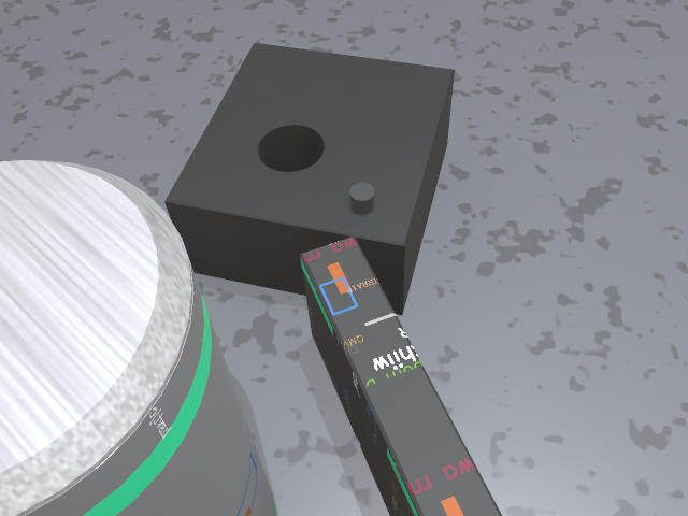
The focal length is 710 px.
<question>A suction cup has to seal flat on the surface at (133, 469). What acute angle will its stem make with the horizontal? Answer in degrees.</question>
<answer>0 deg</answer>
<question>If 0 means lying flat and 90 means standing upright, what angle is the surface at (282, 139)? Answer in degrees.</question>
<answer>90 deg</answer>
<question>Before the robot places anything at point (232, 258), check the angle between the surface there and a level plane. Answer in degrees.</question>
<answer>90 deg</answer>
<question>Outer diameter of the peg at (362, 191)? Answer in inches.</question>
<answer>0.3 inches</answer>
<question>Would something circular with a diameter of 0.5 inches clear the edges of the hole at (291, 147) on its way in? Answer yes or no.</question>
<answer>yes</answer>
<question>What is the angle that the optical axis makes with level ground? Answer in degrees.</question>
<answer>52 deg</answer>
